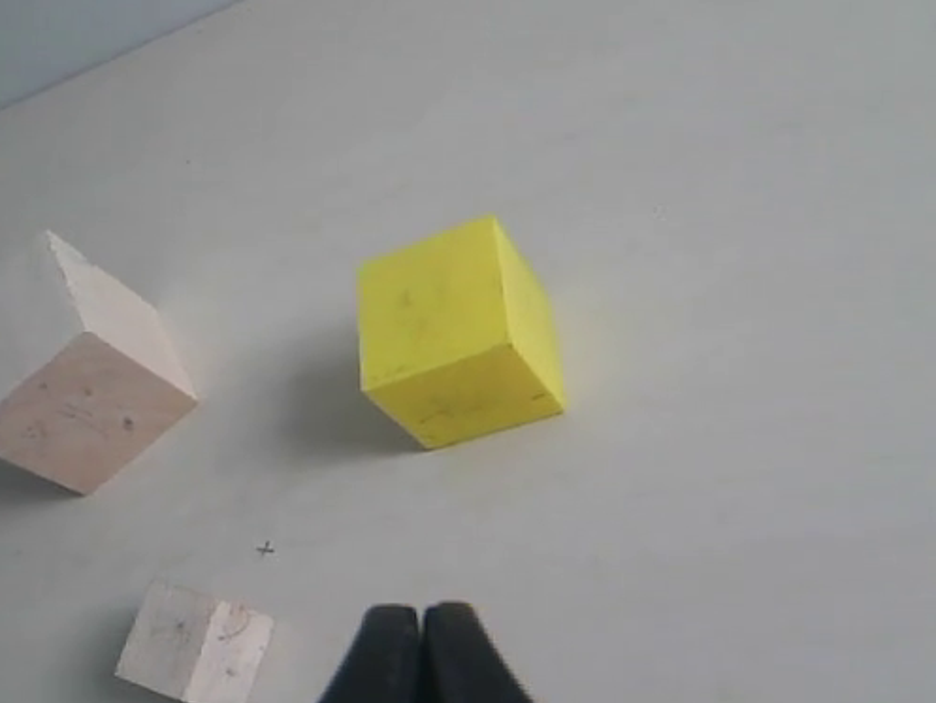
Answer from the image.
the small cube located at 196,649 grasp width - 3.8 centimetres.
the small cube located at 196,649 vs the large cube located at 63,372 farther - The large cube.
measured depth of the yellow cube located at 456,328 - 33.7 centimetres.
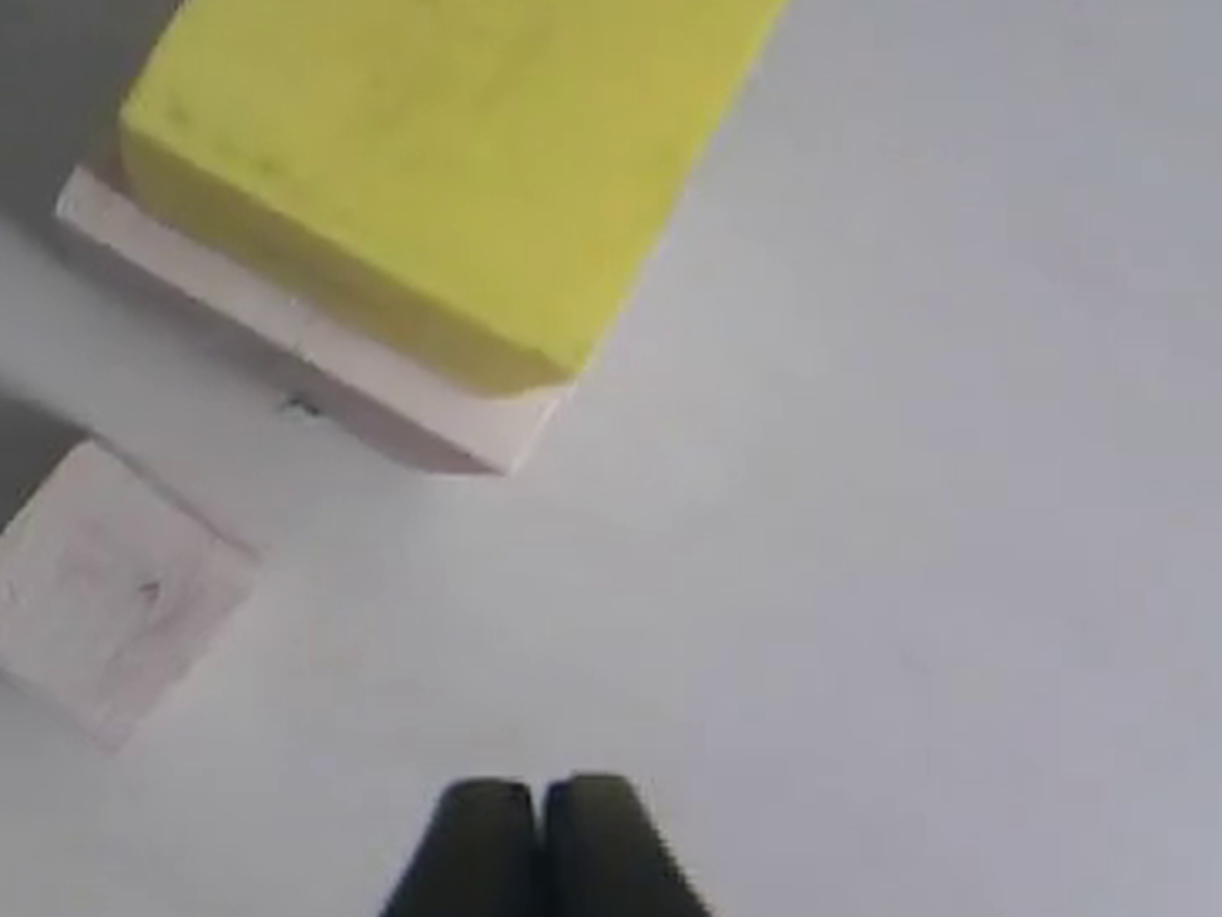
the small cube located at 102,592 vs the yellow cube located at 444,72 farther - The small cube.
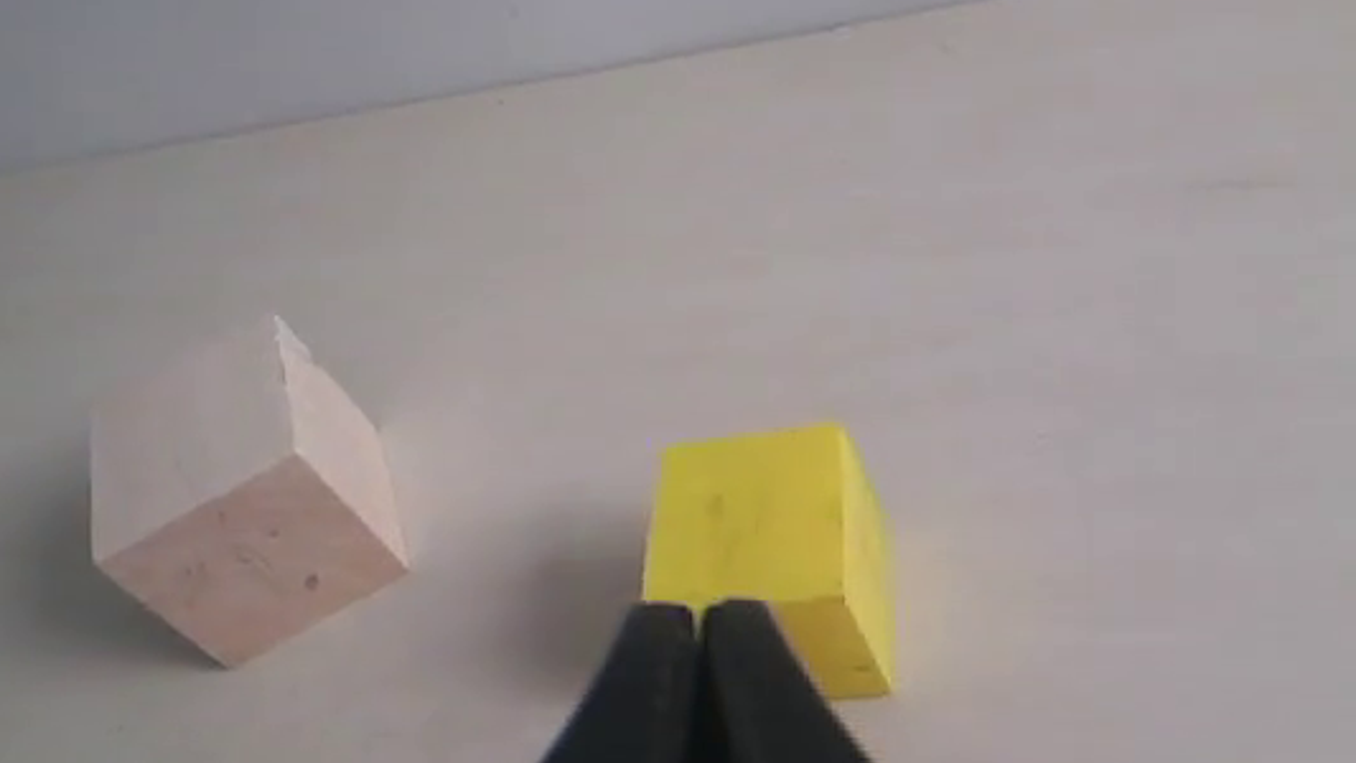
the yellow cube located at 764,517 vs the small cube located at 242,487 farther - The small cube.
